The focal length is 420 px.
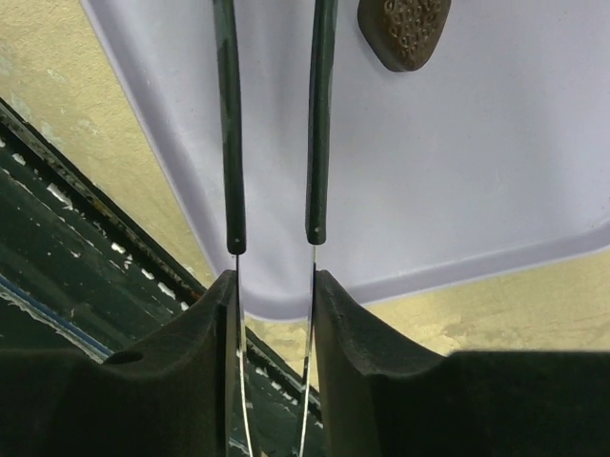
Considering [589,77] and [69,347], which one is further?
[69,347]

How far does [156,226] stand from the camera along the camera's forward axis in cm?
19.5

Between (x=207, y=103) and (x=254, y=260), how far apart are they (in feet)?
0.274

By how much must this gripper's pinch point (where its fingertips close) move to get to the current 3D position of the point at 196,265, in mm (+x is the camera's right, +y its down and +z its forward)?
(-46, 1, 63)

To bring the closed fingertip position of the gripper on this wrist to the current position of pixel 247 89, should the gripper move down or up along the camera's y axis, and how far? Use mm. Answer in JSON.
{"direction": "up", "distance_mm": 71}

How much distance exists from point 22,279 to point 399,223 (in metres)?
0.190

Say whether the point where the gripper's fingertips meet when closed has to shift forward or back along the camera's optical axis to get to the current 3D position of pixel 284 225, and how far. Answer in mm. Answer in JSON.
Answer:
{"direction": "forward", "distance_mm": 51}

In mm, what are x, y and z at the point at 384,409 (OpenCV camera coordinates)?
(10, 22, 50)

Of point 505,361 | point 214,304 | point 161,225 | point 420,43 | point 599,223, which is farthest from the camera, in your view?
point 599,223

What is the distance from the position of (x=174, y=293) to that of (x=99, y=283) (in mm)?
39

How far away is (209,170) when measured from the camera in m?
0.177

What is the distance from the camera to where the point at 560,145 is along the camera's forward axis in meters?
0.191

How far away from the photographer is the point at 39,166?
16.8cm

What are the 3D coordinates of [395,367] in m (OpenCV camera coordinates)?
(0.015, 0.023, 0.069)

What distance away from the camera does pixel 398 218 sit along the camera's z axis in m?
0.206

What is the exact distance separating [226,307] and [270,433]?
25.3 cm

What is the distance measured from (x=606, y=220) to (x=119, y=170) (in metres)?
0.241

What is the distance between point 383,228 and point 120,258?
0.131 metres

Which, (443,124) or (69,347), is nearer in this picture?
(443,124)

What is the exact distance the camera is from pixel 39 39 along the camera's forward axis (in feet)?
0.463

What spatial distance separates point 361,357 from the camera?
0.237 feet

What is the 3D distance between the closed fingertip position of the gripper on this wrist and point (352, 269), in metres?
0.082

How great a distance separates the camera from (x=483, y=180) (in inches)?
7.78

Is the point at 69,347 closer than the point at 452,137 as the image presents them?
No

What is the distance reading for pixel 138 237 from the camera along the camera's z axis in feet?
0.647

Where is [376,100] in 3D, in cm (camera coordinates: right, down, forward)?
(2.8, -5.1, 16.8)

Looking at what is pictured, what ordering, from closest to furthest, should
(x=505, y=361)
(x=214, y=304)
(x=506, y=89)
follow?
(x=505, y=361) < (x=214, y=304) < (x=506, y=89)
